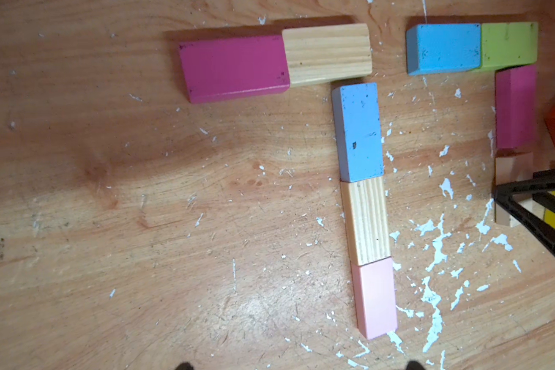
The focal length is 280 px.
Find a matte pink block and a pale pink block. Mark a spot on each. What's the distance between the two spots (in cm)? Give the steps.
Matte pink block: at (236, 68), depth ≈ 16.5 cm
Pale pink block: at (375, 295), depth ≈ 22.2 cm
Offset in the image plane ≈ 16.8 cm
Depth offset = 22.2 - 16.5 = 5.7 cm
Total distance = √(offset in the image plane² + depth offset²) = √(16.8² + 5.7²) = 17.7 cm
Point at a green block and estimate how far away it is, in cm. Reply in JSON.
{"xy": [507, 39], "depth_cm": 22.4}
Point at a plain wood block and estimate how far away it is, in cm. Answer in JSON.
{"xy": [326, 52], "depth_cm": 18.0}
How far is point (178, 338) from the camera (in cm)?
19.3
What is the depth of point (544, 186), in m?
0.230
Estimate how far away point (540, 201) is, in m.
0.252
